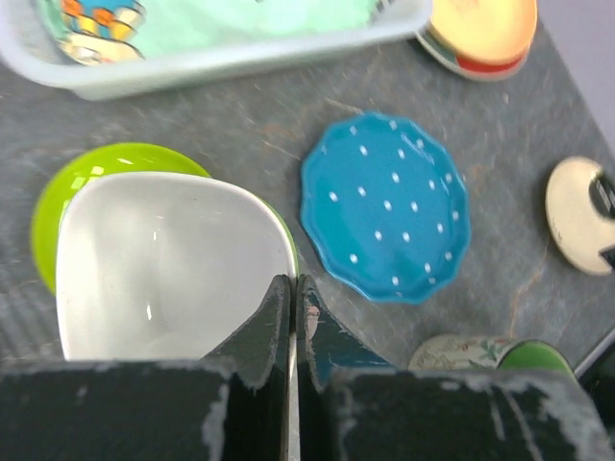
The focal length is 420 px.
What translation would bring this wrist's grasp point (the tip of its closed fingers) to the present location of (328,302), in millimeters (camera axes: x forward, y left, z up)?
(248, -24, -49)

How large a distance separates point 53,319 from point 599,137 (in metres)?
0.713

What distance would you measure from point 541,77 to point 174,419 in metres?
0.684

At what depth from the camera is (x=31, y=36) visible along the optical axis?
270 mm

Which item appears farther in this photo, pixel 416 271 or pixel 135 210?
pixel 416 271

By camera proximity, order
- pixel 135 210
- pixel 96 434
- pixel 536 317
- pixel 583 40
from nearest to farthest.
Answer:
pixel 96 434 < pixel 135 210 < pixel 536 317 < pixel 583 40

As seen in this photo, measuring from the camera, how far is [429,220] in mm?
448

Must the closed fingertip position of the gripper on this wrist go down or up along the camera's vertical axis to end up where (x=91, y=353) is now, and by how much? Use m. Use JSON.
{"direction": "down", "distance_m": 0.030}

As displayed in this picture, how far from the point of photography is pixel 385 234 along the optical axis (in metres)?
0.425

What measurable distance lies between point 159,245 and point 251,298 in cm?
4.4

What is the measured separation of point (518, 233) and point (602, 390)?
7.91 inches

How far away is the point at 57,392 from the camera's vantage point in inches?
1.25

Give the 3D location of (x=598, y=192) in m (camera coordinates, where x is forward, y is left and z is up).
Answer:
(0.563, -0.392, 0.051)

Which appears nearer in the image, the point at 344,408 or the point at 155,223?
the point at 344,408

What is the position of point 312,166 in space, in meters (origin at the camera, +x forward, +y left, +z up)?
(0.396, -0.005, 0.061)

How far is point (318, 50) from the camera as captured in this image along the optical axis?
0.324m

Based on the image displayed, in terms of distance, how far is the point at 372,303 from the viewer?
1.362ft

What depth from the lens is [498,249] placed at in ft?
1.612

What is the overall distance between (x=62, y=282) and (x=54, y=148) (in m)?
0.229

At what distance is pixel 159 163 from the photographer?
1.139 feet

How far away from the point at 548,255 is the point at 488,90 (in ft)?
0.730

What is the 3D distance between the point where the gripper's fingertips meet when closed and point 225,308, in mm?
39

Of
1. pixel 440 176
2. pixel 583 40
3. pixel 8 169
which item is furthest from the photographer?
pixel 583 40

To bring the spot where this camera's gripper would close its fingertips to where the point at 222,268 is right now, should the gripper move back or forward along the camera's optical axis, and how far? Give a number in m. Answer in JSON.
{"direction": "forward", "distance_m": 0.019}

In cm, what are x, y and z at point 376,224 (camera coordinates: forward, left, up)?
(42.3, -6.9, 0.6)

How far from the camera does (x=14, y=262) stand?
1.008ft

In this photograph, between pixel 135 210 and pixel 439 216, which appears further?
pixel 439 216
